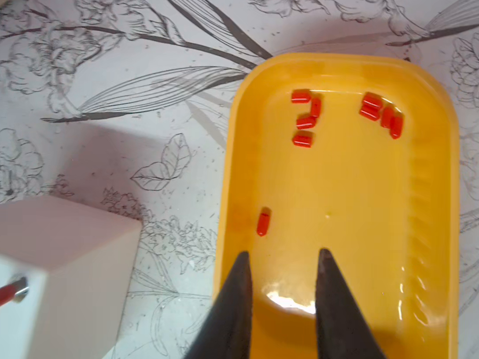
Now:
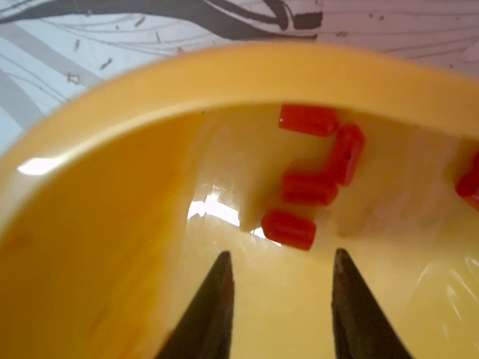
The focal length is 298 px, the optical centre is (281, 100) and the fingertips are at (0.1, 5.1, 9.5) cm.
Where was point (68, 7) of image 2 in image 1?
[220, 82]
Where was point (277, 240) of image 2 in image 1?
[299, 145]
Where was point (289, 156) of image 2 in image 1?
[296, 114]
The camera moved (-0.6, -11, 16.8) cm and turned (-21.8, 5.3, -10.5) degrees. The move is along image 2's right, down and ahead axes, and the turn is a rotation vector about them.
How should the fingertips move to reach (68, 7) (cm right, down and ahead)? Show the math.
In image 1: (220, 82)
Lens distortion: small
With the camera's turn undone = (220, 82) rotated by (21.8, -5.3, 10.5) degrees = (198, -58)
Parallax in x = 198 − 68 = 130 px
Pixels from centre = 198 − 281 = -83 px
Depth = (focal length × move right − pixels from centre × move ahead) / parallax = (298 × (-0.6) − (-83) × 16.8) / 130 = (-178.8 − (-1394.4)) / 130 = 1215.6 / 130 = 9.4 cm
Right of the camera ≈ -6.7 cm
Down from the camera ≈ -2.7 cm
From the fingertips = (right, down, depth) − fingertips = (-6.7, -2.7, 9.4) − (0.1, 5.1, 9.5) = (-6.8, -7.8, -0.1) cm
Is that point where the fingertips would close? no
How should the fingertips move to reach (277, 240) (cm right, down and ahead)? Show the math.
In image 1: (299, 145)
Lens distortion: small
With the camera's turn undone = (299, 145) rotated by (21.8, -5.3, 10.5) degrees = (273, 31)
Parallax in y = 31 − 240 = -209 px
Pixels from centre = 31 − 100 = -69 px
Depth = (focal length × move down − pixels from centre × move ahead) / parallax = (298 × (-11) − (-69) × 16.8) / (-209) = (-3278 − (-1159.2)) / (-209) = -2118.8 / (-209) = 10.1 cm
Right of the camera ≈ -0.1 cm
Down from the camera ≈ 4.4 cm
From the fingertips = (right, down, depth) − fingertips = (-0.1, 4.4, 10.1) − (0.1, 5.1, 9.5) = (-0.2, -0.7, 0.6) cm
Is that point where the fingertips would close? maybe
